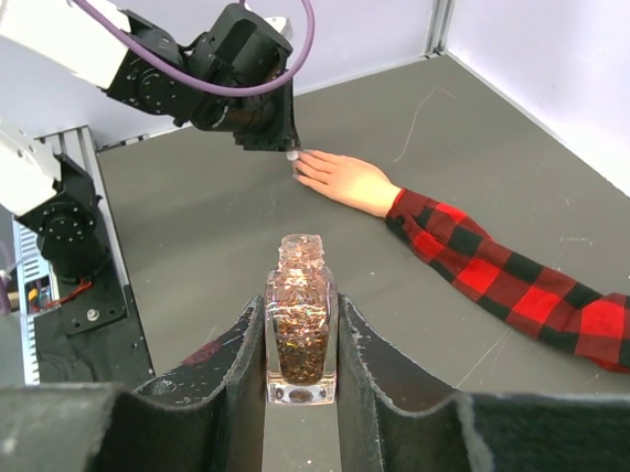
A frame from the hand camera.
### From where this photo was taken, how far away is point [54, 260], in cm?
49.7 cm

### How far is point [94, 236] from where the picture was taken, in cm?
52.0 cm

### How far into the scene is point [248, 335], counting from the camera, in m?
0.104 m

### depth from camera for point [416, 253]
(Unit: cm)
57.0 cm

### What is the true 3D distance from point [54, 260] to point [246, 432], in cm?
51.1 cm

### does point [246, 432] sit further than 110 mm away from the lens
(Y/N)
N

